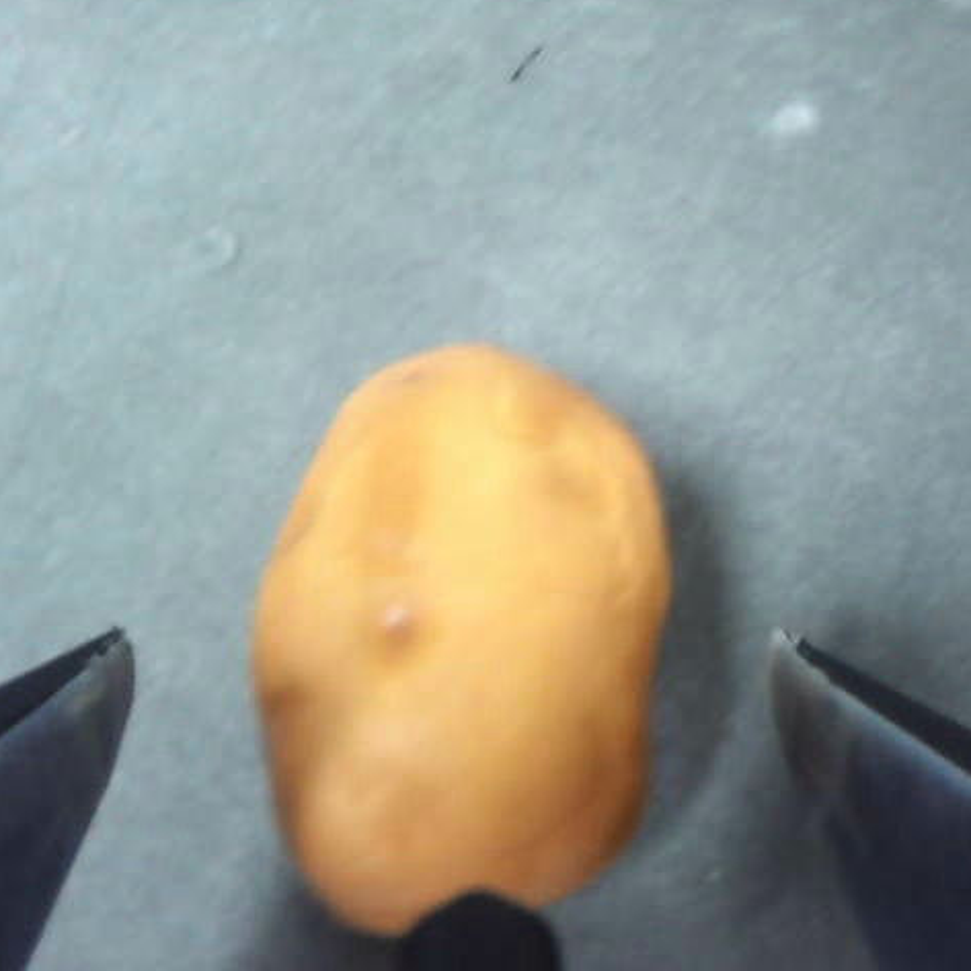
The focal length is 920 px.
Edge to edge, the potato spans 60 mm.
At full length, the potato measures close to 88 mm.
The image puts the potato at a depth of 122 mm.
